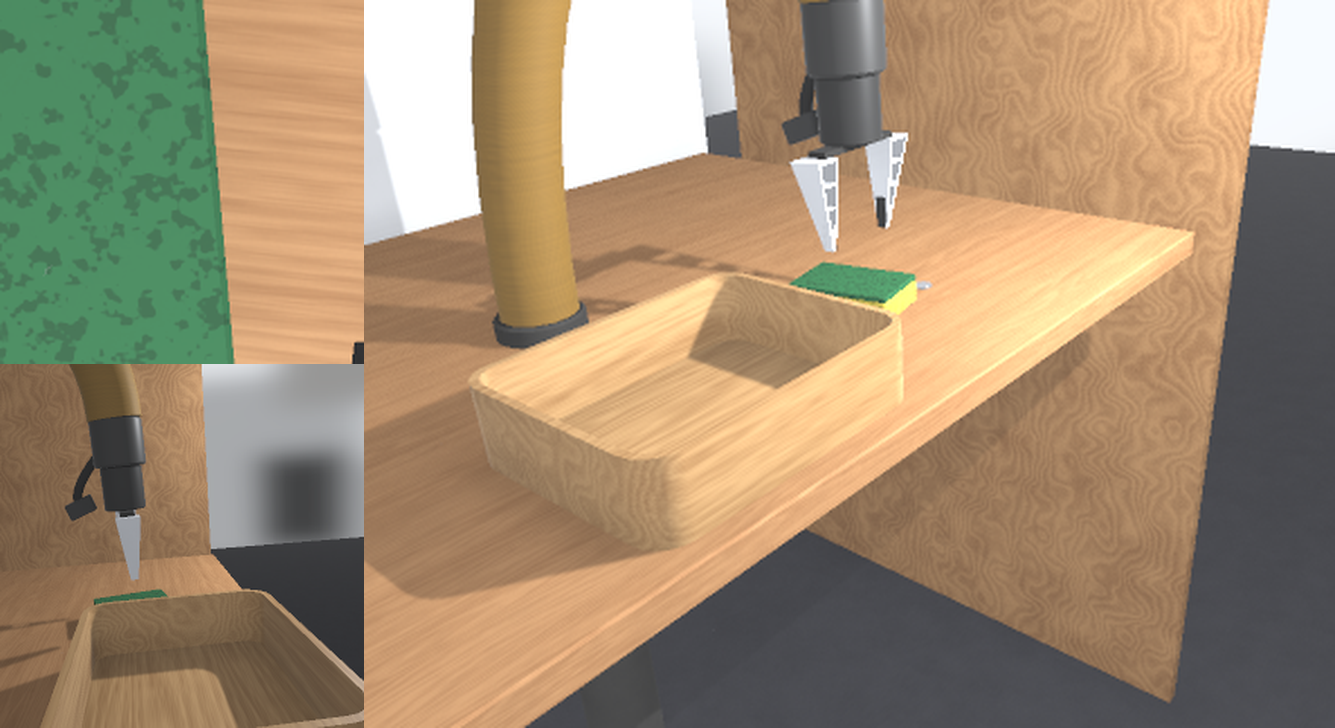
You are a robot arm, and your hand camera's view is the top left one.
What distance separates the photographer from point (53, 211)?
145 mm

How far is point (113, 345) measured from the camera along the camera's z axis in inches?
6.05

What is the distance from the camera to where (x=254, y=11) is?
0.534ft

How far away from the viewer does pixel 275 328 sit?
0.187 m

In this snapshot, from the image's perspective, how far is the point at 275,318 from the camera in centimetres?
18.6
